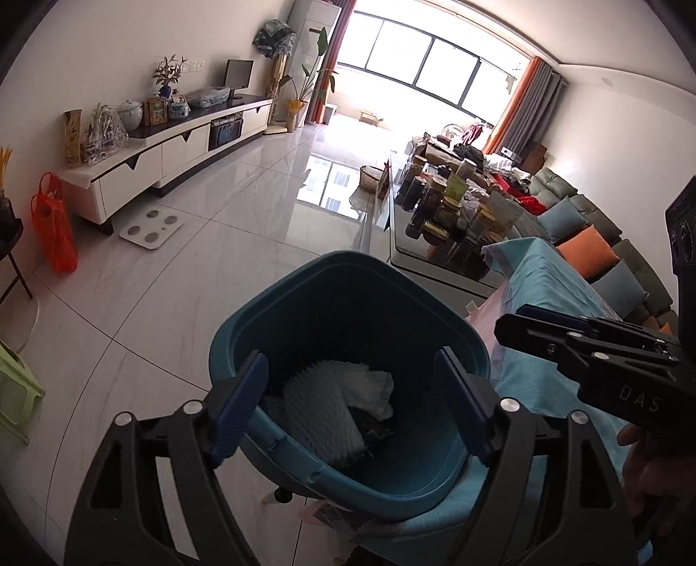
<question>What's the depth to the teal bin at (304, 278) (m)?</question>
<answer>Roughly 0.223 meters.</answer>
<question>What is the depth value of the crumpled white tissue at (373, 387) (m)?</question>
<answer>Approximately 0.294 meters.</answer>
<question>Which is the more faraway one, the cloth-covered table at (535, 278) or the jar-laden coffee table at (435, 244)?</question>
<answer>The jar-laden coffee table is further.</answer>
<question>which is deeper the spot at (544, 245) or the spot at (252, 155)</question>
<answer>The spot at (252, 155) is more distant.</answer>
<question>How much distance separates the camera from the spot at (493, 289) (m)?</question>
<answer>Somewhere near 0.834 meters.</answer>
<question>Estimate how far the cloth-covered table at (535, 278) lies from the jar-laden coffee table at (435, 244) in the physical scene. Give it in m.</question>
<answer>Close to 0.686 meters.</answer>
